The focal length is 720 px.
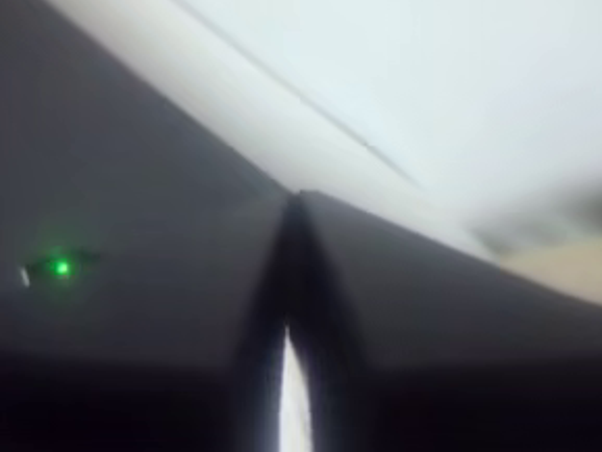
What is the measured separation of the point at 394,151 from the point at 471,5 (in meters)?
0.56

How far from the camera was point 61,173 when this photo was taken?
6.146 ft

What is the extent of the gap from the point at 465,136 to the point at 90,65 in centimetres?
115.5

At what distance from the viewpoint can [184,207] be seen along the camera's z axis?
6.510ft

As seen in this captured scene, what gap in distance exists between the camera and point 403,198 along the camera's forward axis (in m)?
1.64

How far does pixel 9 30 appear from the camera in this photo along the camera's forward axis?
1838 millimetres

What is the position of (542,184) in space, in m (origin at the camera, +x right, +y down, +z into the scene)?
(0.426, -0.060, 1.224)

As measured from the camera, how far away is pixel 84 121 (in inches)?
75.00

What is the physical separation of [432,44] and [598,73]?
0.27 m

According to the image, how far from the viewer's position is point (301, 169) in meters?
1.88

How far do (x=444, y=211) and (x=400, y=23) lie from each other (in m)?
0.62

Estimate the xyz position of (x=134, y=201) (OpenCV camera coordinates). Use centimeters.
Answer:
(-45.4, -5.8, 193.9)

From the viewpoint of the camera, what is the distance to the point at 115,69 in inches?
76.55

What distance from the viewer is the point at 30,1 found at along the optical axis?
1.86 meters

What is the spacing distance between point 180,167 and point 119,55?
1.170 ft

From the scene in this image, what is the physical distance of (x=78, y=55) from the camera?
1909 millimetres

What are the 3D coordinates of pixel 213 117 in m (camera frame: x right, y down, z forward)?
(-0.238, -0.292, 1.925)
